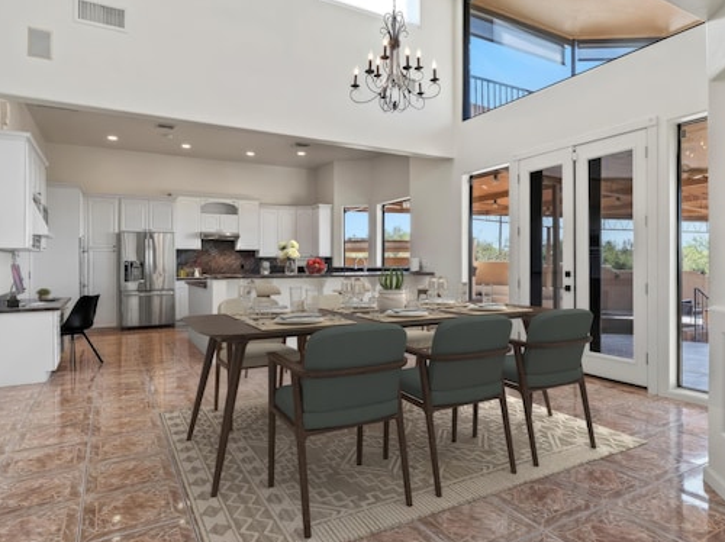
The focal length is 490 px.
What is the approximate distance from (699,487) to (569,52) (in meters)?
4.25

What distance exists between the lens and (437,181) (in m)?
7.00

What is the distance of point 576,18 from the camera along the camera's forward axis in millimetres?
4974

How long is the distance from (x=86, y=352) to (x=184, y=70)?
3.63 metres

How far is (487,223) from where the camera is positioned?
21.0 feet

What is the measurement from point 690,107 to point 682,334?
6.15 feet

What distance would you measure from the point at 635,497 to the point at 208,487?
2.07 meters

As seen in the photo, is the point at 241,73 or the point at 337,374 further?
the point at 241,73

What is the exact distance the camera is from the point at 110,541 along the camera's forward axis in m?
2.05

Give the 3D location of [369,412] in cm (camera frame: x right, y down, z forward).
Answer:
(3, 64, 227)

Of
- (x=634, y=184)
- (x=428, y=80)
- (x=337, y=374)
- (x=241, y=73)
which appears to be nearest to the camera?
(x=337, y=374)

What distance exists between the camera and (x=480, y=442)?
308 cm

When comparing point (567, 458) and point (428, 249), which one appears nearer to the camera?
point (567, 458)

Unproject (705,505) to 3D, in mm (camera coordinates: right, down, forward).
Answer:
(1584, 1078, 2261)

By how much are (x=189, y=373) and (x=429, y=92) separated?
455 cm

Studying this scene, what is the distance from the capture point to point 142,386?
178 inches

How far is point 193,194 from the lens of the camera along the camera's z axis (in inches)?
348

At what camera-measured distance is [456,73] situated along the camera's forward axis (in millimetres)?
6621

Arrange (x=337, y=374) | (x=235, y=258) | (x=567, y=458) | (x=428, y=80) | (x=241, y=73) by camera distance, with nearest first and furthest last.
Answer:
(x=337, y=374) < (x=567, y=458) < (x=241, y=73) < (x=428, y=80) < (x=235, y=258)

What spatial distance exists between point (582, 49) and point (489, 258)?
265 cm

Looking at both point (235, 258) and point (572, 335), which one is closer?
point (572, 335)

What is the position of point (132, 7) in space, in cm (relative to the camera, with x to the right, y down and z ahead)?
(-224, -258, 478)

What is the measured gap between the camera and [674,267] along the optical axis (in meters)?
4.04
